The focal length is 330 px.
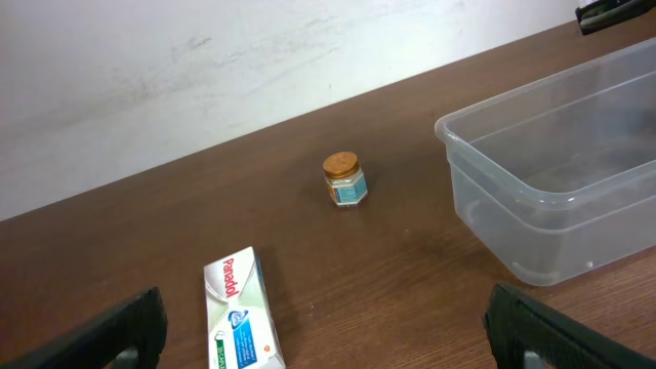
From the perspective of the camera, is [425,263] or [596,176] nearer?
[425,263]

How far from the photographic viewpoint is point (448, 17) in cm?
59.8

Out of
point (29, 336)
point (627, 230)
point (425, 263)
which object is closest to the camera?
point (627, 230)

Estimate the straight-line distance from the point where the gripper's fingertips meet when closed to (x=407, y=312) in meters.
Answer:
0.190

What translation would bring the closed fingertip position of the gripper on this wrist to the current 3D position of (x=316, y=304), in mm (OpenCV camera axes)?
(-10, 70, 193)

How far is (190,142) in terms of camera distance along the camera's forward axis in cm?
60.5

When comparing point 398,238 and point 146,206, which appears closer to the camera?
point 398,238

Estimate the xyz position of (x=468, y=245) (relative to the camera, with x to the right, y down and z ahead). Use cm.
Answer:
(12.5, 5.4, 29.7)

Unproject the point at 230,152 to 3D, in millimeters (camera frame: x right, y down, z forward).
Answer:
(-171, -57, 574)

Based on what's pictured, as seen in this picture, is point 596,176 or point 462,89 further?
point 462,89

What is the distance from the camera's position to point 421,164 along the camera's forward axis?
1.342 ft

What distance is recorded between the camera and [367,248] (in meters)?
0.324

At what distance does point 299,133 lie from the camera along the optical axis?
0.563 meters

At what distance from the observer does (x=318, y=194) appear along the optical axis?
1.361ft

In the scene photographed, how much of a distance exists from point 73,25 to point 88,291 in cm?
38.0

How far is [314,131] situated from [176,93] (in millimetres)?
240

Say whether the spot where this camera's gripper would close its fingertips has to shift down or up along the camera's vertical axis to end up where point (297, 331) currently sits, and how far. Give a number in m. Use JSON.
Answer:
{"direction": "down", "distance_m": 0.086}

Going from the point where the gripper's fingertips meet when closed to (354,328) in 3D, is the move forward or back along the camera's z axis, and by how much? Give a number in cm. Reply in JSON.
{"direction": "forward", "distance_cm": 16.7}

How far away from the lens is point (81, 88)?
519mm

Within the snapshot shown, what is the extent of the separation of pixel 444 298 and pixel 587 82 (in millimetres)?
237

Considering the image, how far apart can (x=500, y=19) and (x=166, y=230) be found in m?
0.679

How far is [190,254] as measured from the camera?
1.264ft

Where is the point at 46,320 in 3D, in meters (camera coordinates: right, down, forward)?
(-0.308, 0.147, 0.359)

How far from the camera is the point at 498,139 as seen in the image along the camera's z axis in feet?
1.015

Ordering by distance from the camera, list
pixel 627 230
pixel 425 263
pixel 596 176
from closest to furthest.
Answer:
pixel 627 230
pixel 425 263
pixel 596 176

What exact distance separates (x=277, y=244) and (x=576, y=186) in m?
0.304

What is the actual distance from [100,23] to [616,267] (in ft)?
2.199
